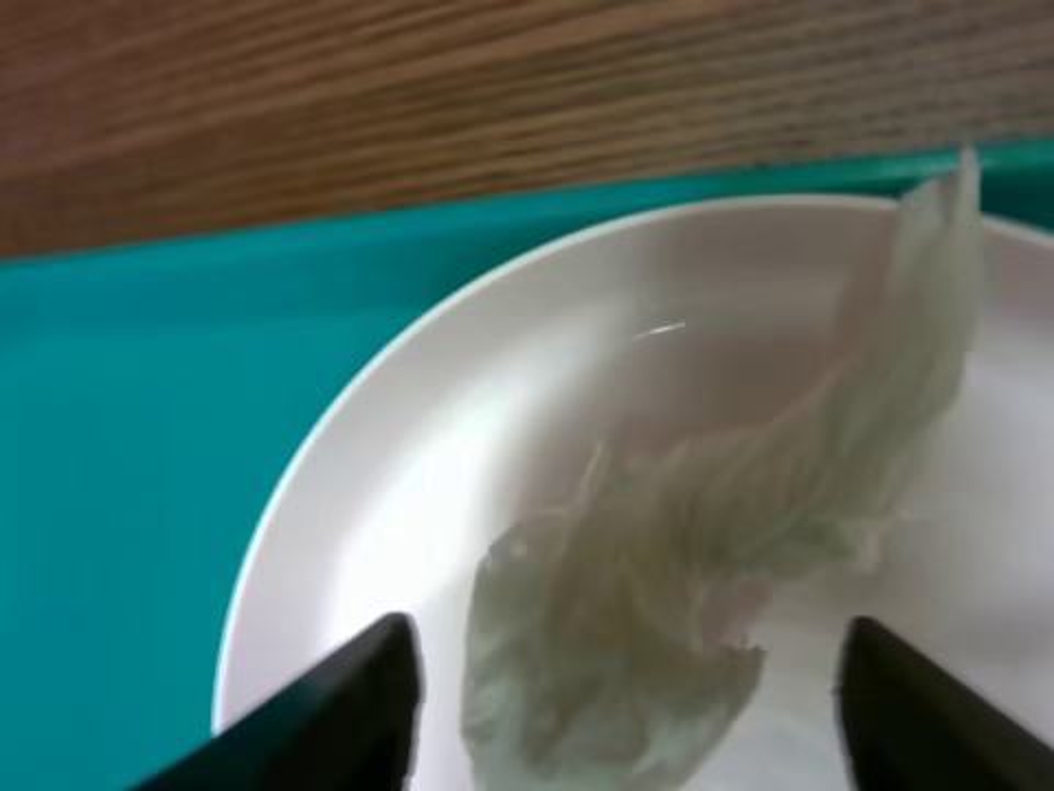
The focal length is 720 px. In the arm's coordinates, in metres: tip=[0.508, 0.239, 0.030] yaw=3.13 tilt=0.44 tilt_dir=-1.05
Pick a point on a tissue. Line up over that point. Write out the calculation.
Tissue: pixel (697, 548)
Where the gripper would land: (651, 608)
Error right in the picture ≈ 0.007 m
Error up in the picture ≈ 0.010 m
Picture right, in the arm's axes = (cos(yaw), sin(yaw)) = (cos(3.13), sin(3.13)) = (-1.000, 0.012)
Picture up, in the arm's axes = (-sin(yaw), cos(yaw)) = (-0.012, -1.000)
Move = error right * picture right + error up * picture up = 0.007 * (-1.000, 0.012) + 0.010 * (-0.012, -1.000) = (-0.007, -0.010) m
New position = tip + move = (0.508, 0.239) + (-0.007, -0.010) = (0.501, 0.229) m
Length of the move = sqrt((-0.007)^2 + (-0.010)^2) = 0.012 m
Lined up to begin with (within 0.02 m)? 0.012 < 0.02, so yes
